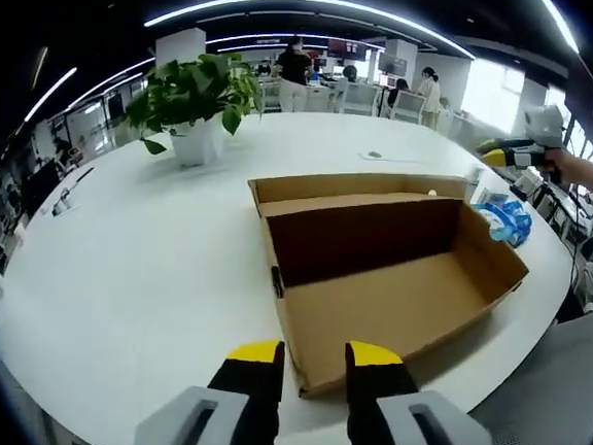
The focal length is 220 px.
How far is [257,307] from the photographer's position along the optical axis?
0.228 meters

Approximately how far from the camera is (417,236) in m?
0.272

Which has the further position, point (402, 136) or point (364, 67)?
point (364, 67)

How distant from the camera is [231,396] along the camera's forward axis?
55mm

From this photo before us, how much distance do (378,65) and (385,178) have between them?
3.479 metres

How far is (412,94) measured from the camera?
2.277 m

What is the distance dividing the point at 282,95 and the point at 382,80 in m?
1.754

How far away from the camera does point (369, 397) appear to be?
53 mm

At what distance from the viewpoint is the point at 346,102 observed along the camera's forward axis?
7.646 feet

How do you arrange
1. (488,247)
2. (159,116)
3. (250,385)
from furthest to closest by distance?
(159,116) > (488,247) > (250,385)

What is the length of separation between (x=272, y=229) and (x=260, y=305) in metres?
0.089

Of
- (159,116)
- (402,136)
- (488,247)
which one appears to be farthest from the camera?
(402,136)

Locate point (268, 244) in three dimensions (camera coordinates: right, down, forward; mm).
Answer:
(-24, 19, 182)

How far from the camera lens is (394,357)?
0.249 feet

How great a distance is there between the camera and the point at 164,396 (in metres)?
0.136

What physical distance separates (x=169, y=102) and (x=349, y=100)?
8.217 ft

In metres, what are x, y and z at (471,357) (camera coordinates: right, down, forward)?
(0.205, 0.158, 0.156)

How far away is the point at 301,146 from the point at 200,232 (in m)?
0.395

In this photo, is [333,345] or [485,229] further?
[485,229]

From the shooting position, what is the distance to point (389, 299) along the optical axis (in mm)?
229

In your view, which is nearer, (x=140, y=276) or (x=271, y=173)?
(x=140, y=276)

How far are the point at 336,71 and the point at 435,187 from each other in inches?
125.19

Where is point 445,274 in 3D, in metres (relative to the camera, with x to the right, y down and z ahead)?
(0.214, 0.072, 0.254)
